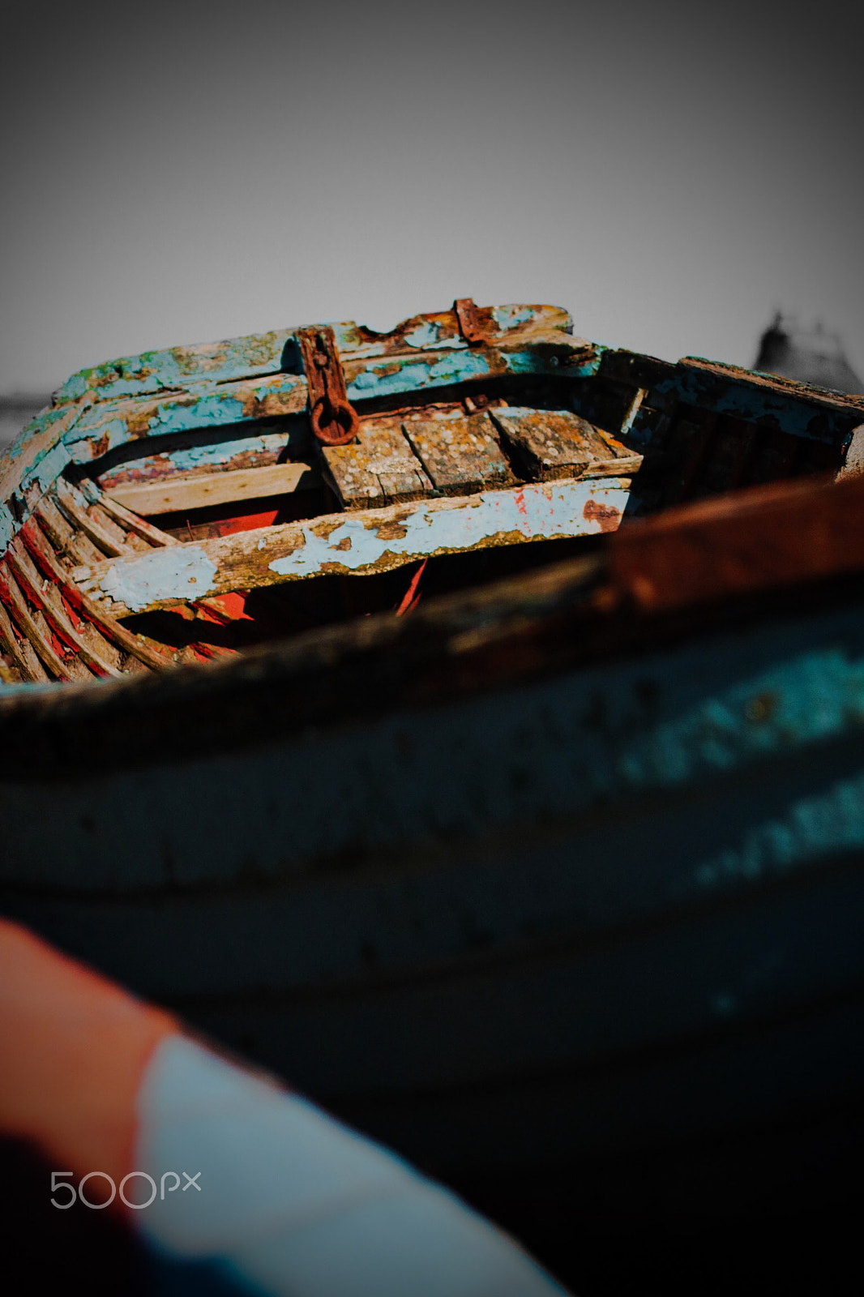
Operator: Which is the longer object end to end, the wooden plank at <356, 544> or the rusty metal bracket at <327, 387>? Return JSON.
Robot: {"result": "wooden plank"}
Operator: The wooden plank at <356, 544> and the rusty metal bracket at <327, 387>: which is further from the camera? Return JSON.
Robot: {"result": "rusty metal bracket"}
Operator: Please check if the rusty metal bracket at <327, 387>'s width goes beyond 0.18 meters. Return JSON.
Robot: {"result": false}
